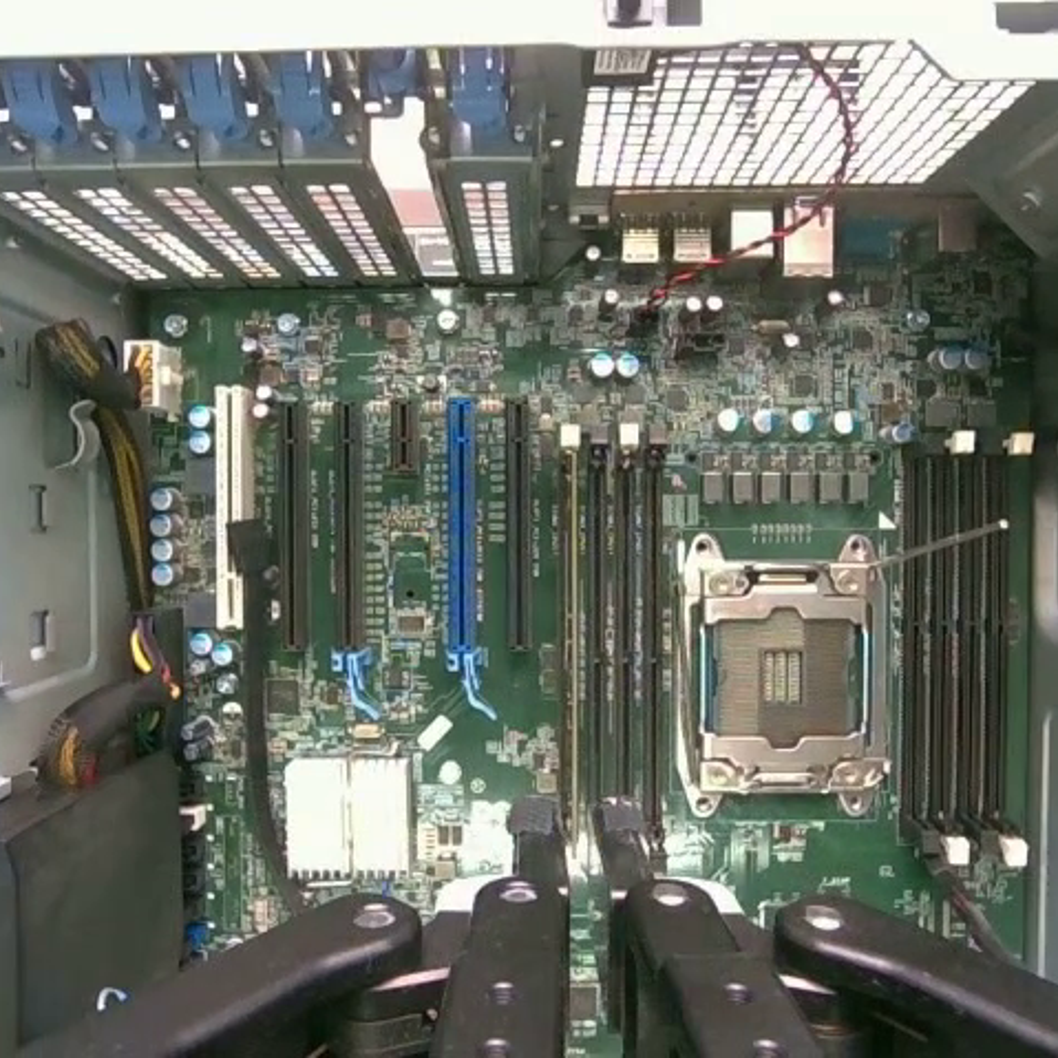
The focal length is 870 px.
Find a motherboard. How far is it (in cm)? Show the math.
Pixel: (595, 522)
Edges: (157, 591), (1027, 587)
Size in the image = √((1027 - 157)² + (591 - 587)²) = 870 px
Real size ≈ 31.8 cm
Distance = focal length · real size / size in the image = 870 · 31.8 / 870 = 31.8 cm
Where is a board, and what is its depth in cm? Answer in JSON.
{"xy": [855, 341], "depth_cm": 31.4}
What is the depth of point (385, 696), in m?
0.320
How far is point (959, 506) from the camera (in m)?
0.313
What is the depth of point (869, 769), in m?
0.315
